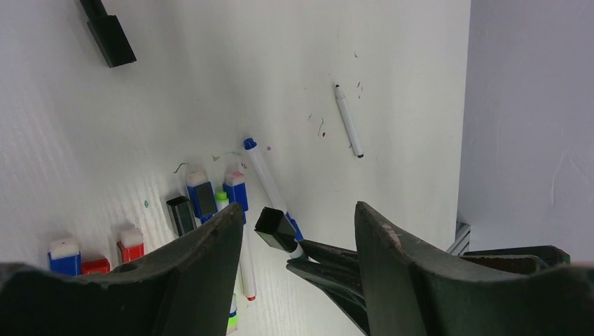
### What's the approach-axis offset to the pen seen at (341, 98) from the fingertips?
15.4 cm

### Tell me the sideways distance I'd have to cover to line up with the blue cap seen at (250, 143).
left 3.6 cm

### would 18 cm of forward travel leave the gripper short of the blue cap seen at (250, 143)
no

### What lateral offset separates the pen seen at (341, 98) from the gripper's fingertips?
right 4.1 cm

